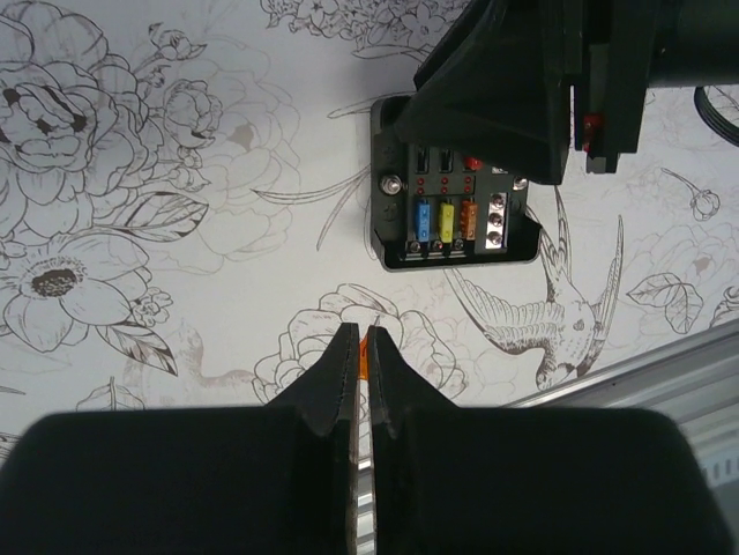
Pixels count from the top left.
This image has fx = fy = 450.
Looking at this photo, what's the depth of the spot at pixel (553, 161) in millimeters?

170 mm

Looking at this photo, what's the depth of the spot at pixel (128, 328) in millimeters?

258 mm

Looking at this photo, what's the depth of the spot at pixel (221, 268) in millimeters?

255 mm

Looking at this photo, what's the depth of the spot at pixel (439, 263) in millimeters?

249 mm

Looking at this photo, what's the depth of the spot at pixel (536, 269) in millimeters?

288 mm

